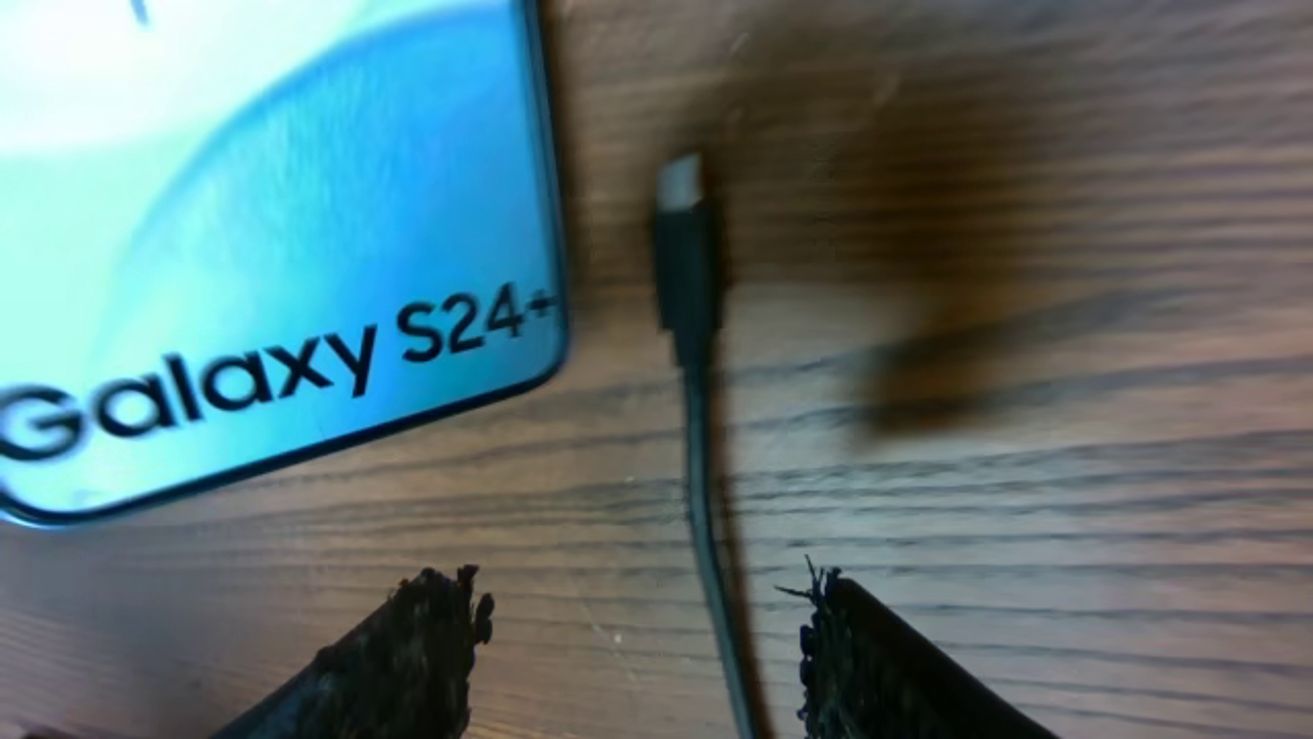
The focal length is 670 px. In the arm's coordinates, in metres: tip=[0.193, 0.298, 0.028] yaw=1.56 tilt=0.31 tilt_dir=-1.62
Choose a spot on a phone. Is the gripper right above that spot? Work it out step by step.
Phone: at (284, 245)
Going straight down, the gripper lands at: (710, 475)
Gap right in the image ≈ -0.048 m
Gap up in the image ≈ 0.049 m
Image right, in the arm's axes = (cos(yaw), sin(yaw)) = (cos(1.56), sin(1.56)) = (0.011, 1.000)
Image up, in the arm's axes = (-sin(yaw), cos(yaw)) = (-1.000, 0.011)
Move = gap right × image right + gap up × image up = -0.048 × (0.011, 1.000) + 0.049 × (-1.000, 0.011) = (-0.050, -0.047) m
New position = tip + move = (0.193, 0.298) + (-0.050, -0.047) = (0.143, 0.251) m
Length of the move = √((-0.050)² + (-0.047)²) = 0.069 m
Lined up (within 0.02 m)? 0.069 ≥ 0.02, so no
